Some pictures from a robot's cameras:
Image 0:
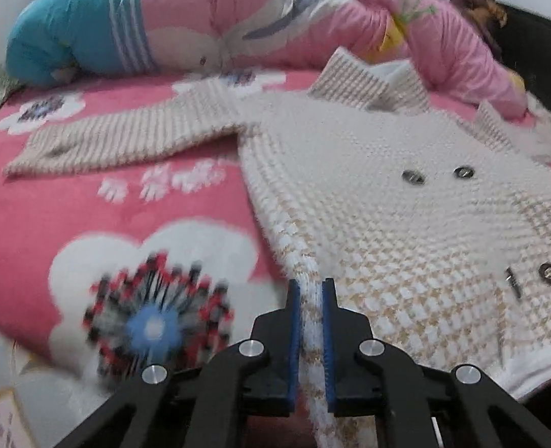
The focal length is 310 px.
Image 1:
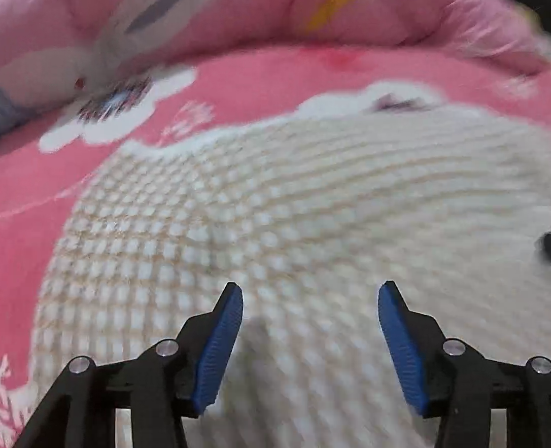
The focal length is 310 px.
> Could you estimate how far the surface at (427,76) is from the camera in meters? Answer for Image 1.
0.381 meters
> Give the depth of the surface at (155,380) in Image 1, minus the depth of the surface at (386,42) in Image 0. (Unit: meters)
-0.561 meters
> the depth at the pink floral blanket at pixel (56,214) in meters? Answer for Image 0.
0.286 meters
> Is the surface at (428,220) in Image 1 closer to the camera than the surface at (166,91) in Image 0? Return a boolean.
True
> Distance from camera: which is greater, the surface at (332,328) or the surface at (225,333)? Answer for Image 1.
The surface at (332,328)
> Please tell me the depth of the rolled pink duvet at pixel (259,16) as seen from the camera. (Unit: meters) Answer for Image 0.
0.593 meters
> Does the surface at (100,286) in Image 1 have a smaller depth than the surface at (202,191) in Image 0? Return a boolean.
True
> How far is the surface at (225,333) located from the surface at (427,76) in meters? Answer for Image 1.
0.447 meters
